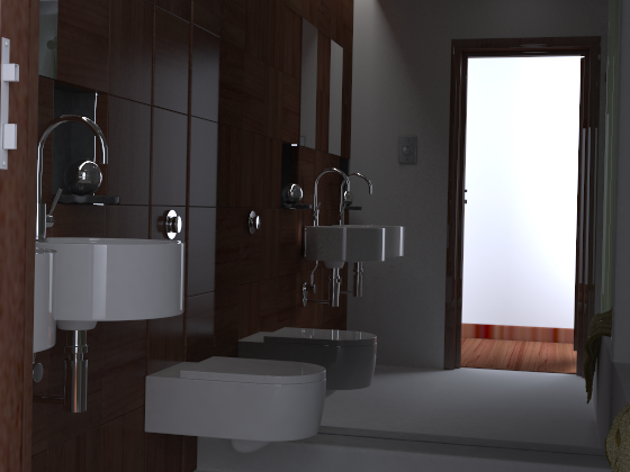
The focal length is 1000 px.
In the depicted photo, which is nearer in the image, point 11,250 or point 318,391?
point 11,250

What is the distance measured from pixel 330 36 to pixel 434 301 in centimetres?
104

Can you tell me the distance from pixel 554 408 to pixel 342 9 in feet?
5.27

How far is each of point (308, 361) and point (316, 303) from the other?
214 millimetres

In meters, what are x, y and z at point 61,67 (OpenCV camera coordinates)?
(-0.66, -0.44, 2.58)

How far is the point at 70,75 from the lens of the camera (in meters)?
2.62

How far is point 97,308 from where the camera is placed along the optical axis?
2.15 metres

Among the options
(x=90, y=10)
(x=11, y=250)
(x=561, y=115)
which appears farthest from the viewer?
(x=561, y=115)

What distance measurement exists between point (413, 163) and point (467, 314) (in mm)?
569

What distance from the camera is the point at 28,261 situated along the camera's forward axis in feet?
3.79

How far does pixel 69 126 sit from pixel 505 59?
1.54 metres

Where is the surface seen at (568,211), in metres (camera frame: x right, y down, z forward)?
(0.87, -0.08, 3.45)

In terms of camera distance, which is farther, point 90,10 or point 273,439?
point 273,439

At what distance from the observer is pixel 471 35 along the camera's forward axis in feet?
11.5

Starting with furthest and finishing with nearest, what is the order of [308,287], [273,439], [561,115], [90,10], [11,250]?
[308,287] → [561,115] → [273,439] → [90,10] → [11,250]

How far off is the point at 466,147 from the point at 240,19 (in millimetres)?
973

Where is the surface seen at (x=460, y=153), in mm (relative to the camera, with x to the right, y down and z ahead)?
(515, -293, 3537)

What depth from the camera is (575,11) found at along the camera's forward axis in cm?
343

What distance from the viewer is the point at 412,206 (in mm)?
3581

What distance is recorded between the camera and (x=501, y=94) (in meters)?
3.50

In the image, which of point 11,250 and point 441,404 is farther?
point 441,404

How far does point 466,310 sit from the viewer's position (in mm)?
3544

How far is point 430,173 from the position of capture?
11.7ft
